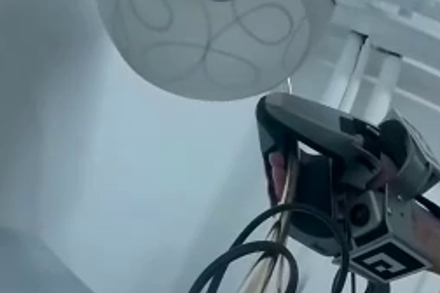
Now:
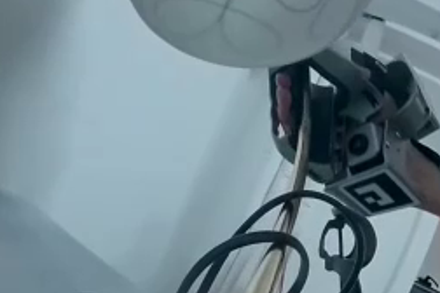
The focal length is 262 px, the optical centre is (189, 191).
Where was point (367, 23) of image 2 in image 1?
[384, 59]
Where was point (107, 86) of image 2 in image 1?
[125, 124]
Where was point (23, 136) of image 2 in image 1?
[39, 175]
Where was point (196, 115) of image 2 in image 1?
[211, 150]
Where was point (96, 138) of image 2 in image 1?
[112, 175]
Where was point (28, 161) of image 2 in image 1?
[43, 199]
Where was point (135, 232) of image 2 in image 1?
[144, 265]
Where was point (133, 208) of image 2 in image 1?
[144, 241]
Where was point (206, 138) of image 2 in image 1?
[221, 171]
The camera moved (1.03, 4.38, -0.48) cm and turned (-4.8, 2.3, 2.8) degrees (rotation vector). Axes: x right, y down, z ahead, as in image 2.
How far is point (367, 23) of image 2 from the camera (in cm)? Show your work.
Same point in image 1: (384, 59)
Lens distortion: too large to triangulate
Depth by eye ≈ 92.9 cm
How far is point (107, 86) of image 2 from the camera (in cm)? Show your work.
Same point in image 1: (125, 124)
Lens distortion: too large to triangulate
Depth by eye ≈ 50.5 cm
